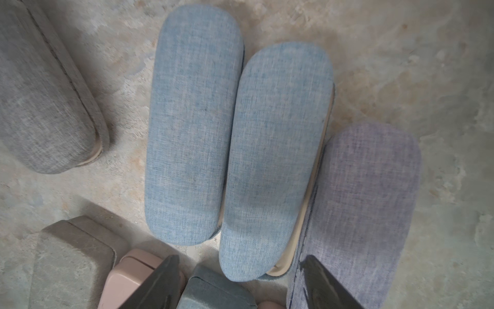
Tell me the distance from the camera to the blue case near column 192, row 128. Reply in plain English.
Approximately 11.8 cm.
Is the target, the purple case near column 361, row 208, left or right of where the fingers are? Reply in plain English.
That's right.
In the gripper frame, what is the left/right and up/down move toward the blue case near column 192, row 128? Reply in plain English.
3.3 cm left and 5.5 cm up in the end effector's frame.
In the eye-in-hand camera, how far vertically is the purple case near column 361, row 208 from the gripper's approach line? Reply in plain English.
Nudge it 1.5 cm up.
